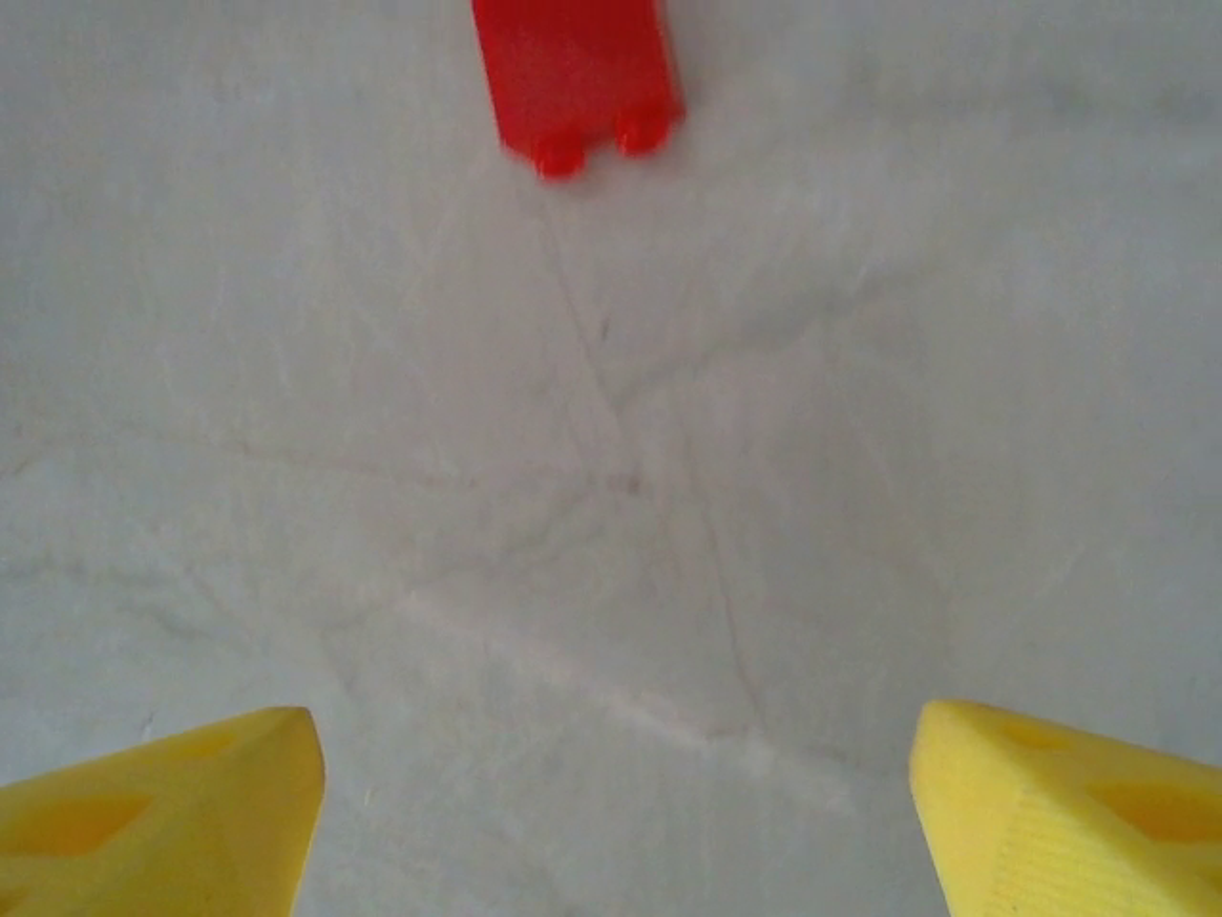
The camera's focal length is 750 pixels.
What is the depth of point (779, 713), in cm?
15.1
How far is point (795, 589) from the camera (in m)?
0.146
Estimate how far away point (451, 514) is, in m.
0.166
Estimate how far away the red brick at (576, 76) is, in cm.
13.1
